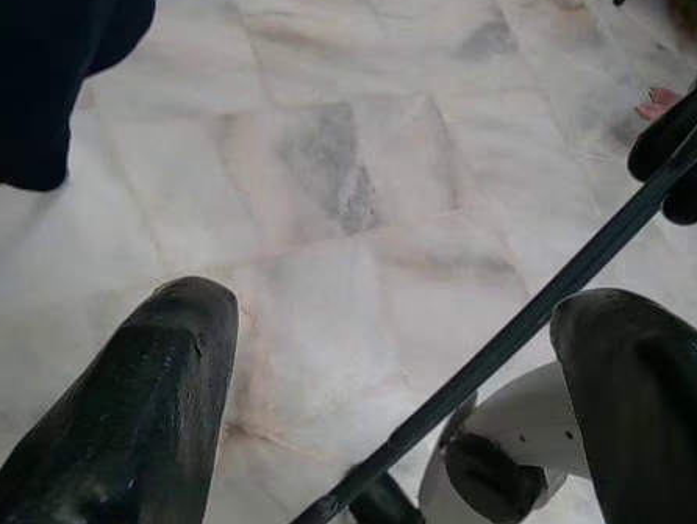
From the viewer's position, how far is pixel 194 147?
0.956m

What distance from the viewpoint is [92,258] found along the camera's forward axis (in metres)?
0.847

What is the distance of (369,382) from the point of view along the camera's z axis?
2.862 ft

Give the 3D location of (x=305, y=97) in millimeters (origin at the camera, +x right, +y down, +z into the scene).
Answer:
(-72, -273, 1058)

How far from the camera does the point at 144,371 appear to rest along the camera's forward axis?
0.219 ft

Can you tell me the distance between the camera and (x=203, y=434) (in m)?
0.079

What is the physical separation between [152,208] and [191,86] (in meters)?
0.229

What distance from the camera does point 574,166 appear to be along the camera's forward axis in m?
1.168

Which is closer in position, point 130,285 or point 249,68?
point 130,285

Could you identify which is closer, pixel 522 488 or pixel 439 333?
pixel 522 488

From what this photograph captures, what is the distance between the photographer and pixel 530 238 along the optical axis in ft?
3.493

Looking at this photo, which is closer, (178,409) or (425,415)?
(178,409)

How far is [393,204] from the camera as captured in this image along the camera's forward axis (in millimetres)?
1015

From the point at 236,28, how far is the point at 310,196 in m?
0.338

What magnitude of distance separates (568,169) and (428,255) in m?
0.361

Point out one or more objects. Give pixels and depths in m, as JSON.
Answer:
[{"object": "bar", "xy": [475, 374], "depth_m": 0.248}]

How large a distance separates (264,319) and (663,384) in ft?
2.679

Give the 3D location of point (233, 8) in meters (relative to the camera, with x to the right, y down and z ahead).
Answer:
(-0.199, -0.437, 1.096)
